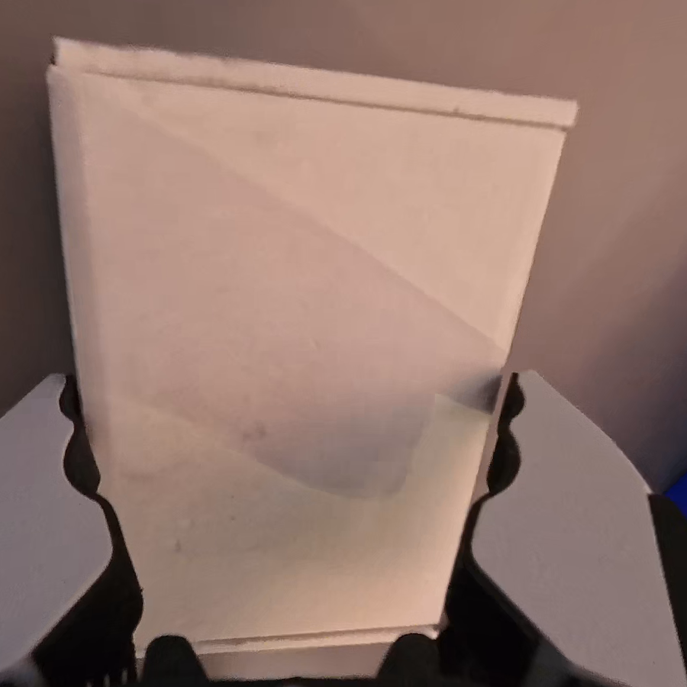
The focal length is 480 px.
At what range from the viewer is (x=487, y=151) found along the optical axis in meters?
0.11

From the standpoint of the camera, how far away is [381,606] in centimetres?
14.3

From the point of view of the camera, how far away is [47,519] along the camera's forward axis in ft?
0.23

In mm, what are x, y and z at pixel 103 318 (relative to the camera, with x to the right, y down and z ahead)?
(-53, -5, 99)

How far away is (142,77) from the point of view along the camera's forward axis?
0.293ft

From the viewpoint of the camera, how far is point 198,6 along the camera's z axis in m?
0.13

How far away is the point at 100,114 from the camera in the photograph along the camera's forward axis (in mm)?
89

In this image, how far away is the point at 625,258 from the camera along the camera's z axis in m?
0.19

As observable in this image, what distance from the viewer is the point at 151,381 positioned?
4.16 inches

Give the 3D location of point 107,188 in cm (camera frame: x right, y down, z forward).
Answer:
(-4.7, -3.0, 9.3)

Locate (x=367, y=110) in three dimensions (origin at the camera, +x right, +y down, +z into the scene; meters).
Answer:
(0.004, -0.046, 0.101)

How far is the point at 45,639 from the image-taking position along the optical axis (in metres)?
0.05
